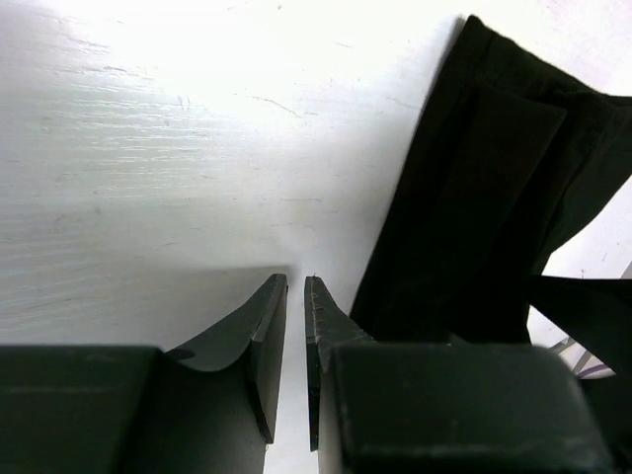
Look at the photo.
> Estimate how far from the lens the point at column 617, row 321 is. In centimeters, please.
16.9 cm
> How much distance separates the camera from the point at column 20, row 220? In centimeters, please.
9.4 cm
> If I'm looking through this camera, how far away is the point at column 218, row 314? In centimeters, please.
14.7 cm
> Which is closer to the camera if you compare the point at column 175, row 342 and the point at column 171, row 76?
The point at column 171, row 76
> Relative to the camera, is the point at column 101, row 312 farther off than the point at column 344, row 329? Return a boolean.
True
> What is the direct line distance between the point at column 344, row 329 and the point at column 175, row 342? In centimeters, please.
7.7 cm
> Please estimate how far the point at column 218, row 314 lies from the point at column 171, row 76. In centimeters, please.
8.5 cm
